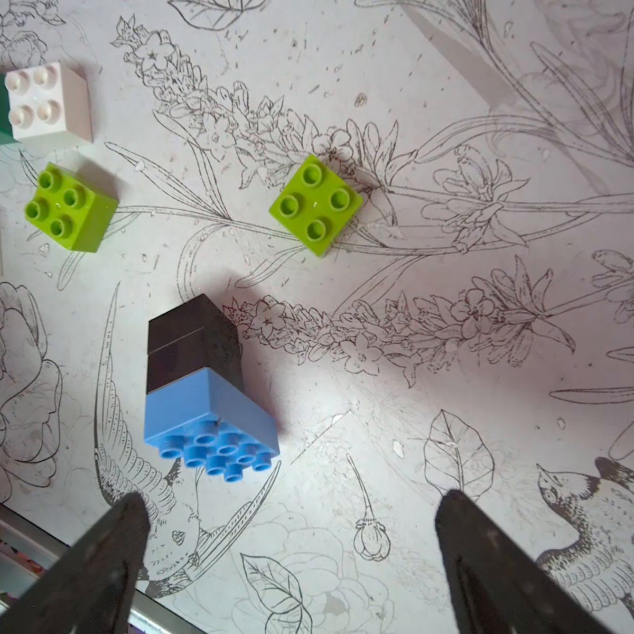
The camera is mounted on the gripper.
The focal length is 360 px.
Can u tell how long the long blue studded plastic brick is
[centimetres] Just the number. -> 6.1
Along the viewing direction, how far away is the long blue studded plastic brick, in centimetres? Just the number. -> 13.8
